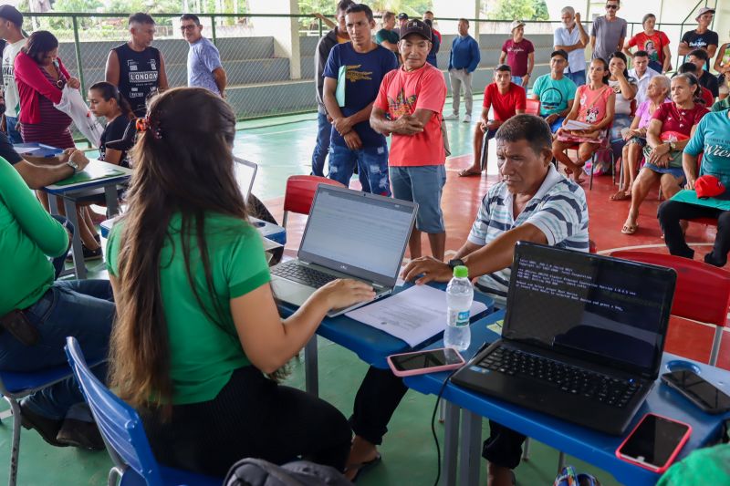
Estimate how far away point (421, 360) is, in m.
1.561
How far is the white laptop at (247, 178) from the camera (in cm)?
282.0
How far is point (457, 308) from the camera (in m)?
1.713
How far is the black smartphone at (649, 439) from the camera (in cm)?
123.0
